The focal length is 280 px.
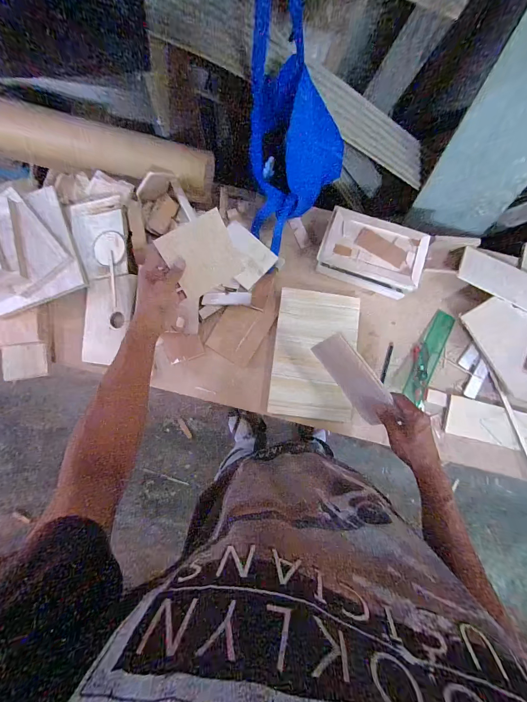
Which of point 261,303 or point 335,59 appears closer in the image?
point 261,303

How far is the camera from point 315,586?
0.189 metres

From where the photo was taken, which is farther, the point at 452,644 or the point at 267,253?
the point at 267,253

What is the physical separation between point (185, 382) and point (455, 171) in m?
0.849

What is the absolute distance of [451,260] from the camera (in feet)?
2.219

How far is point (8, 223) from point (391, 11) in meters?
0.990

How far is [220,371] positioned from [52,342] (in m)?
0.387

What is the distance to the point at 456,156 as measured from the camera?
0.691 meters

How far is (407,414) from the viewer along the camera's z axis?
0.473 meters

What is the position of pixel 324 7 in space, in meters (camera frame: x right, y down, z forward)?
(0.152, -0.849, 0.698)

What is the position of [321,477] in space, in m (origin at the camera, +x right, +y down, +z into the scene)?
(0.075, 0.163, 0.365)

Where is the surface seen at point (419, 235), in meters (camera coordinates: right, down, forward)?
(0.348, -0.258, 0.632)

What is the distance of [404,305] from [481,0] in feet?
2.003

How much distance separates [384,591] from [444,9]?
1.055 m

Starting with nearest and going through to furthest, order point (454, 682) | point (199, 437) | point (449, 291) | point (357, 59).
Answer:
point (454, 682) < point (199, 437) < point (449, 291) < point (357, 59)

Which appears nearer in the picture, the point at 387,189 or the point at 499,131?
the point at 499,131

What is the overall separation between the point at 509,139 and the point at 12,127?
112.1 centimetres

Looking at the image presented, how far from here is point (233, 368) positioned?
0.651m

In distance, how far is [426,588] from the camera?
0.212 meters

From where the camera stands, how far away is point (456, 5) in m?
0.600

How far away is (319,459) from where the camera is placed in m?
0.411

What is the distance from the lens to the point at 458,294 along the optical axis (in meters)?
0.682

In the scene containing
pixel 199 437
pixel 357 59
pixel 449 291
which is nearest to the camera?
pixel 199 437
